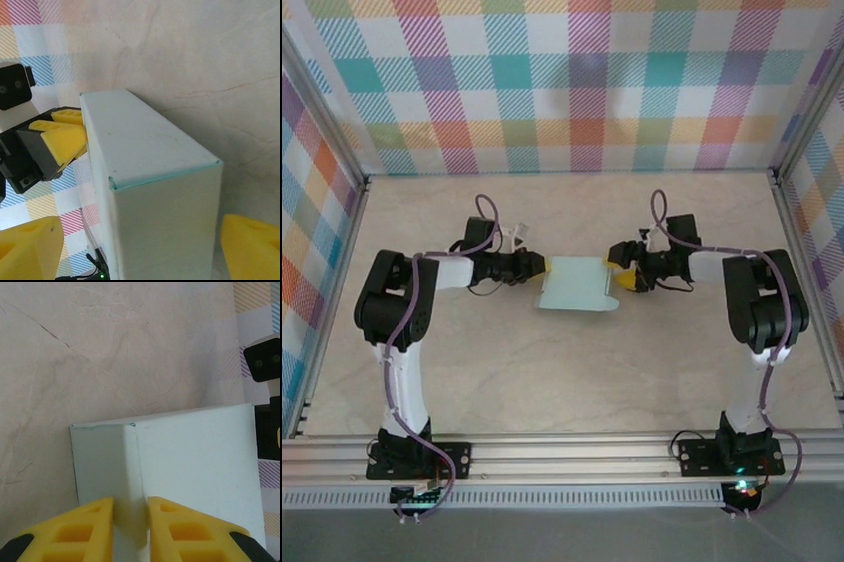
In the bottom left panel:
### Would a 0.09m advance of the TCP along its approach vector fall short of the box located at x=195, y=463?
no

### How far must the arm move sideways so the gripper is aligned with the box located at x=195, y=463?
1.4in right

